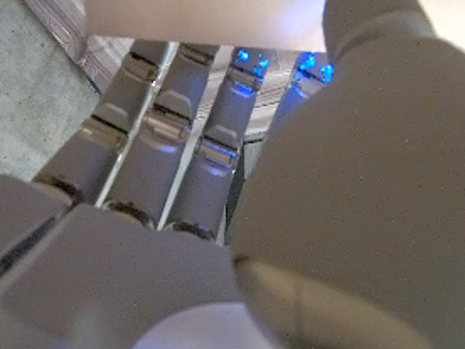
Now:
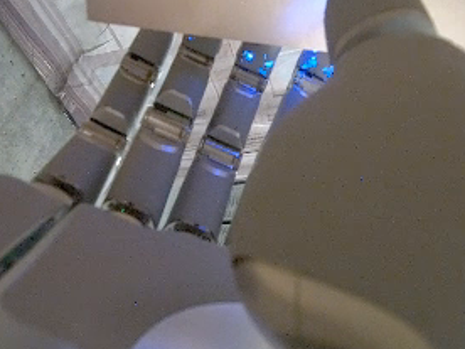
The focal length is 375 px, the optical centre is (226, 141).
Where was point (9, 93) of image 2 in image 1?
[31, 64]
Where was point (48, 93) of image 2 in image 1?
[68, 62]
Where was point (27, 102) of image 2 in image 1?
[50, 71]
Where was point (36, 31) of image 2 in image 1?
out of view
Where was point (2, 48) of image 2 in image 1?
[18, 18]
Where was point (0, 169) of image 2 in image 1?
[32, 141]
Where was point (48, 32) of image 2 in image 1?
out of view
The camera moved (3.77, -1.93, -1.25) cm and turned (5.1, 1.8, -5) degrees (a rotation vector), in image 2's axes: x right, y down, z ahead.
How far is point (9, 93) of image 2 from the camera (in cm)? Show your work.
Match in image 1: (31, 64)
Lens distortion: small, but non-square pixels can throw off triangulation
Estimated depth ~ 76.2 cm
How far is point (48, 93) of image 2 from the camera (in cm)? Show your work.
Match in image 1: (68, 62)
Lens distortion: small, but non-square pixels can throw off triangulation
Estimated depth ~ 86.4 cm
